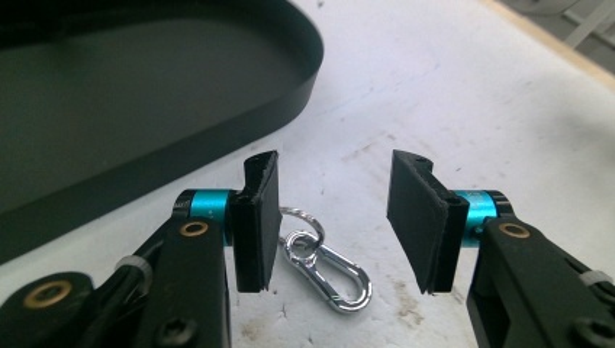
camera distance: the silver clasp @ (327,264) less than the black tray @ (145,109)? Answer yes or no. yes
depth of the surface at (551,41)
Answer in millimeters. 414 millimeters
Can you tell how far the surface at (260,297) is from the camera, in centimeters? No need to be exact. 14 centimeters
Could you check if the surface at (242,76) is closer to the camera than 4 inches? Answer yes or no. no
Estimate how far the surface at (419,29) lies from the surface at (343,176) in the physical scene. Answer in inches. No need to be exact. 9 inches
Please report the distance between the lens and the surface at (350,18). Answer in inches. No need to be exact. 12 inches
